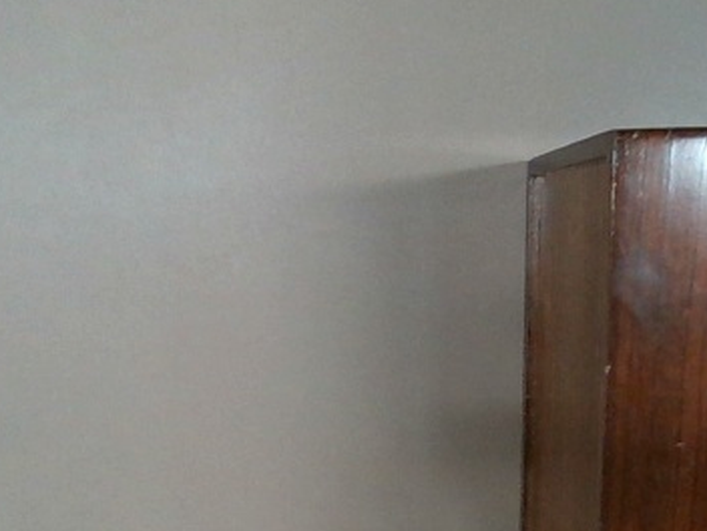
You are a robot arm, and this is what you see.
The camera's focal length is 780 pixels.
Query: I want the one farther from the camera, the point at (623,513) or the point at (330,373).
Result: the point at (330,373)
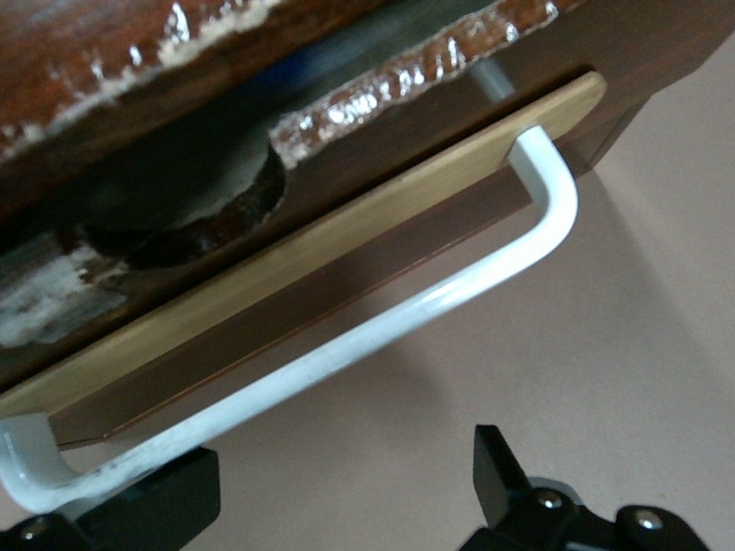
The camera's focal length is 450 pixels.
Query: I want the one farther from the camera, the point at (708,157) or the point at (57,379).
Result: the point at (708,157)
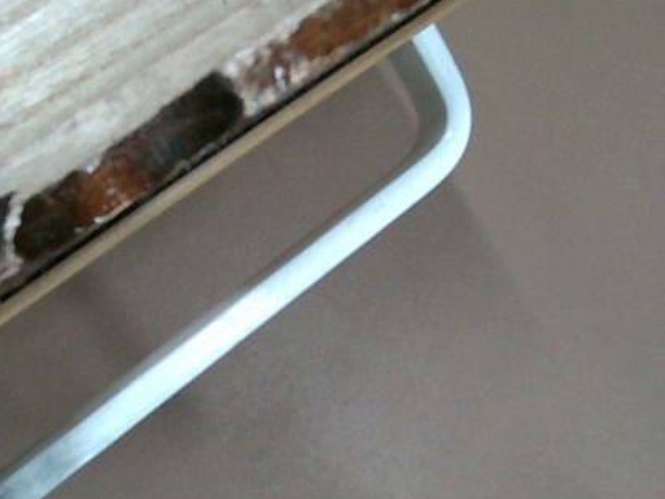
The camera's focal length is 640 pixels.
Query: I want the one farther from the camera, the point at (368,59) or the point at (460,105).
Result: the point at (460,105)
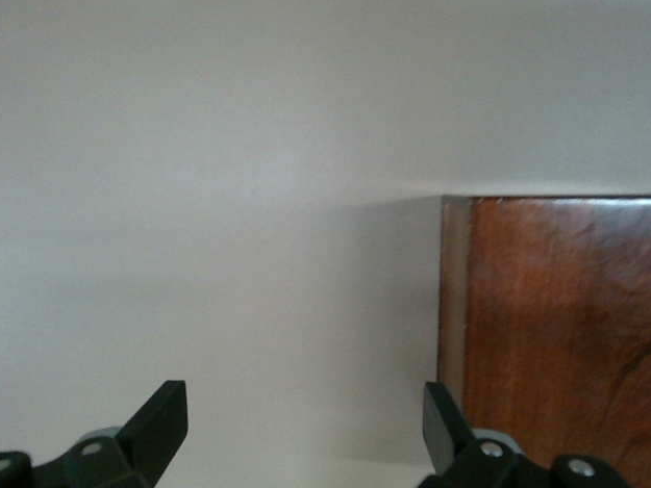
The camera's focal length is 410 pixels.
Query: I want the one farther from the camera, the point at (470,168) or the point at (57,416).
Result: the point at (57,416)
